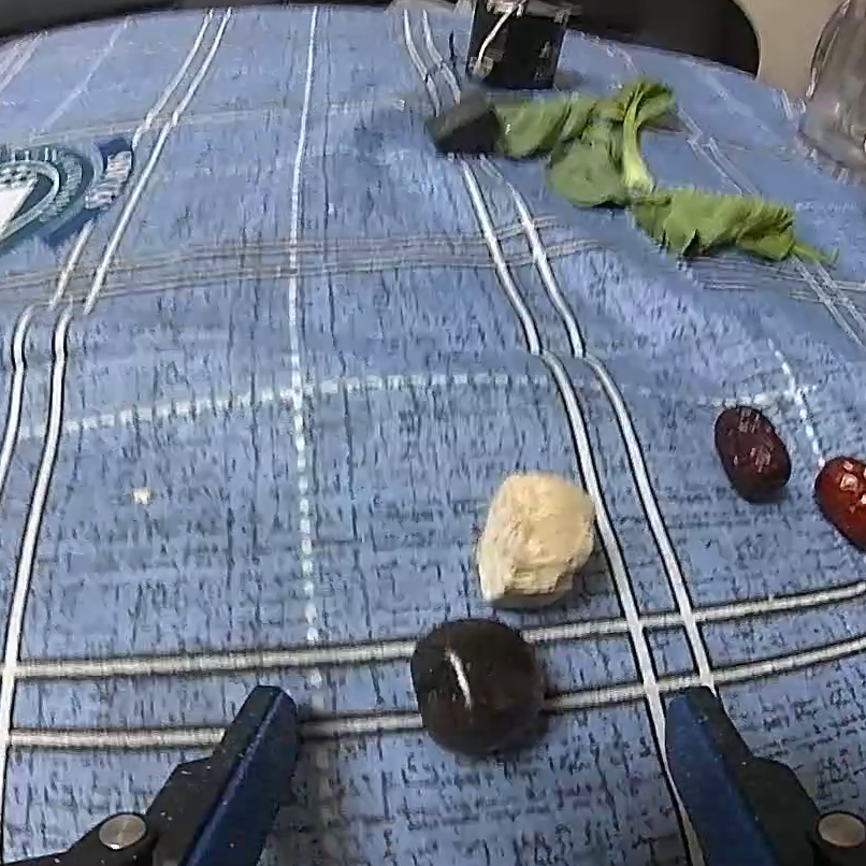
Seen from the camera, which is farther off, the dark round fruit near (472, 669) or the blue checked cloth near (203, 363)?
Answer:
blue checked cloth
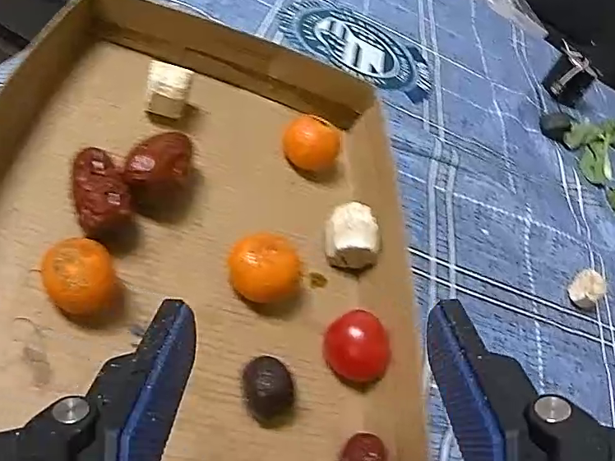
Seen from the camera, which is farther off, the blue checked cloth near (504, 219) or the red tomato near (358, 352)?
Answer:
blue checked cloth
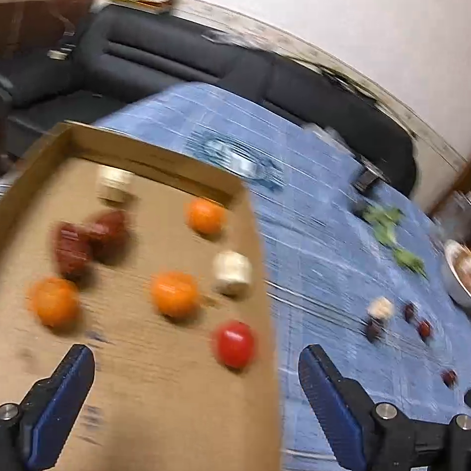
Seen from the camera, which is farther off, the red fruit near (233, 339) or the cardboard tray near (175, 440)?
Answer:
red fruit
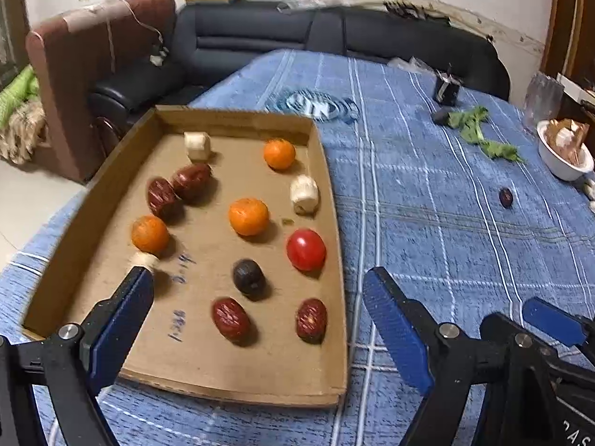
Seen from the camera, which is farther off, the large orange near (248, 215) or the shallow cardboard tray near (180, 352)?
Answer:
large orange
